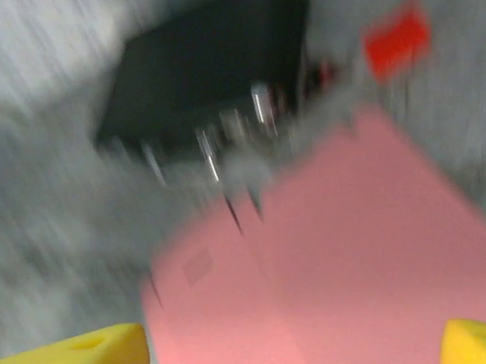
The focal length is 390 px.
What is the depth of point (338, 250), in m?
0.349
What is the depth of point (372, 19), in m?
0.416
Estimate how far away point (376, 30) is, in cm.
38.1
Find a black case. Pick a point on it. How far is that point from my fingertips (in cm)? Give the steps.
Where the fingertips would meet: pixel (294, 340), depth ≈ 9.3 cm
Black case: pixel (191, 69), depth ≈ 44.4 cm
Ahead = object depth - fingertip depth = 44.4 - 9.3 = 35.1 cm
Right of the fingertips ≈ -11.5 cm
Down from the fingertips ≈ -17.9 cm
Distance = √(ahead² + right² + down²) = √(35.1² + (-11.5)² + (-17.9)²) = 41.0 cm
